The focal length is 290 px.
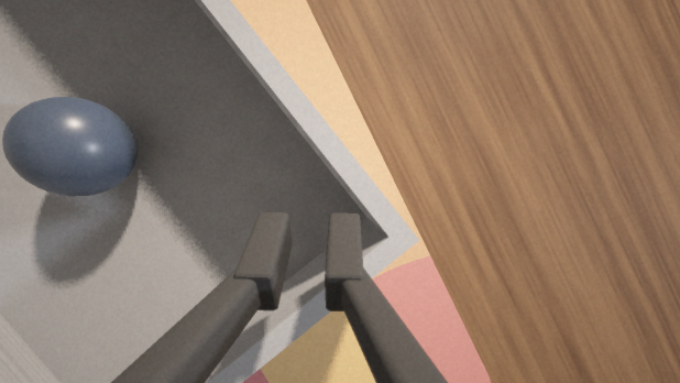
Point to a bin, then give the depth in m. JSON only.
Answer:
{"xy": [177, 196], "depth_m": 0.150}

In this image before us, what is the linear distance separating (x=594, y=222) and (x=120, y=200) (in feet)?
0.842

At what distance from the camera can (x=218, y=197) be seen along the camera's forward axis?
0.494ft

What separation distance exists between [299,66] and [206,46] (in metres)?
0.049

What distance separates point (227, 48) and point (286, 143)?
0.057 metres

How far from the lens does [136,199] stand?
0.491 feet

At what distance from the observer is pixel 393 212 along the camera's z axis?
92mm

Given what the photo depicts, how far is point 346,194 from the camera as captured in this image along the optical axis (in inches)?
5.99

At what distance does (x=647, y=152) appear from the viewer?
15.9cm

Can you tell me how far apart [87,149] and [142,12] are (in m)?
0.082

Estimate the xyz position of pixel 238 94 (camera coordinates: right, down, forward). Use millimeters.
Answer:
(-53, -51, 150)

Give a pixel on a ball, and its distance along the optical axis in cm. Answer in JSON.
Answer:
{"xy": [69, 146], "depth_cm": 11.0}

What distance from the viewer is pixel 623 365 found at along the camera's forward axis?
0.161 metres

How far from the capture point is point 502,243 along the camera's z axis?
158 millimetres

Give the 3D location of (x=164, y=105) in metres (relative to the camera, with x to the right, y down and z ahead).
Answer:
(-0.090, -0.045, 0.149)

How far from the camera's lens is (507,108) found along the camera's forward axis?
0.157m
